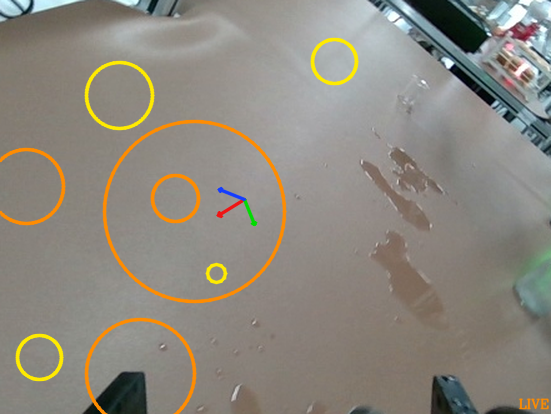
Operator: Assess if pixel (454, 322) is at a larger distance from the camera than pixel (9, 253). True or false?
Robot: true
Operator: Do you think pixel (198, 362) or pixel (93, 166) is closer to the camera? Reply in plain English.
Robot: Pretty sure it's pixel (198, 362).
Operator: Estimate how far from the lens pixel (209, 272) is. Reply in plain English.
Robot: Close to 467 millimetres.
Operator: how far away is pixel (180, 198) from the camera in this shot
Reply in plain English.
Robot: It's about 516 millimetres away.
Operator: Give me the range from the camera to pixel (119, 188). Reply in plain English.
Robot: Somewhere near 479 millimetres.
